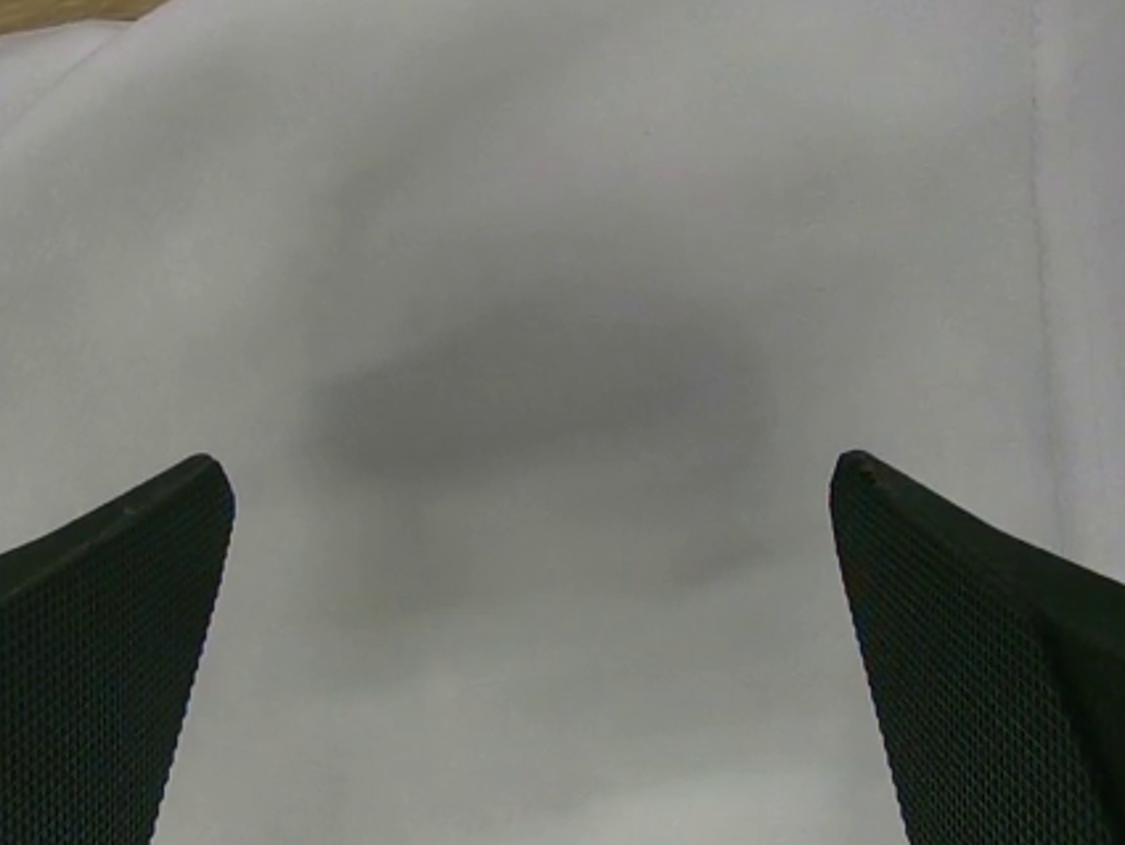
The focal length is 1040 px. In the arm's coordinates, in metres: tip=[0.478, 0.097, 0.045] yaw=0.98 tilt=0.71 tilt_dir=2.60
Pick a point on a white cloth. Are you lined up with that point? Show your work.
White cloth: at (620, 178)
Spot straight below the gripper: (537, 432)
Error right in the image ≈ 0.015 m
Error up in the image ≈ 0.042 m
Image right, in the arm's axes = (cos(yaw), sin(yaw)) = (cos(0.98), sin(0.98)) = (0.557, 0.830)
Image up, in the arm's axes = (-sin(yaw), cos(yaw)) = (-0.830, 0.557)
Move = error right · image right + error up · image up = 0.015 · (0.557, 0.830) + 0.042 · (-0.830, 0.557) = (-0.027, 0.036) m
New position = tip + move = (0.478, 0.097) + (-0.027, 0.036) = (0.451, 0.133) m
Distance to move = √((-0.027)² + 0.036²) = 0.045 m
Lined up (within 0.02 m)? 0.045 ≥ 0.02, so no
